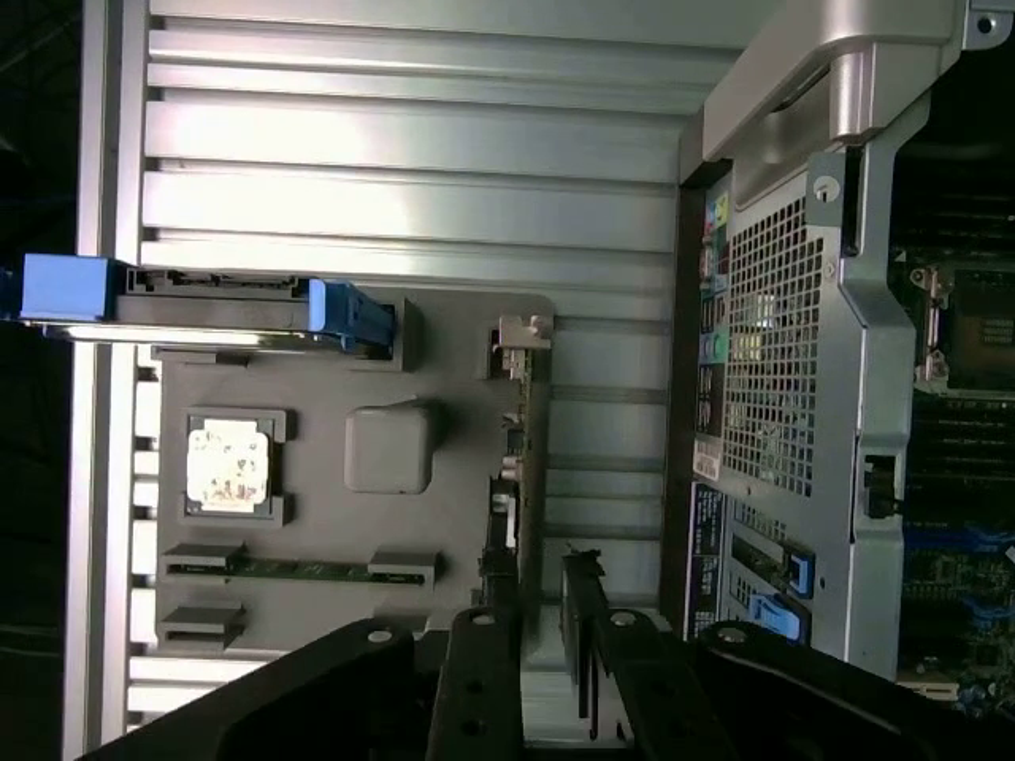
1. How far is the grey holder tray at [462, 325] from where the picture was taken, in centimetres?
Approximately 35.3 cm
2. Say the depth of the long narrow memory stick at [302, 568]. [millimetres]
Approximately 340 mm
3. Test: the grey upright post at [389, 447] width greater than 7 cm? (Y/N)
N
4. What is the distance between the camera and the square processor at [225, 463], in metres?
Approximately 0.336 m
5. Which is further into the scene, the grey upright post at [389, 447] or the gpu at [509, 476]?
The gpu
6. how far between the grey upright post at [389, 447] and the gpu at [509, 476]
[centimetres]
Approximately 8.7 cm
